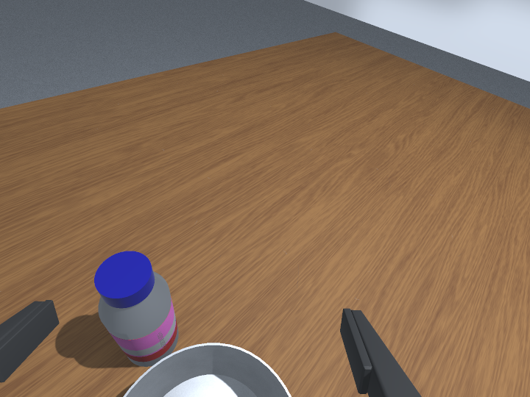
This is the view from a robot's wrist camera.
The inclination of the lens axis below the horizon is 46°.
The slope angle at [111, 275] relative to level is 0°.
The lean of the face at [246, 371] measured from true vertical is 7°.
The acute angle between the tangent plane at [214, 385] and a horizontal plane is 0°.
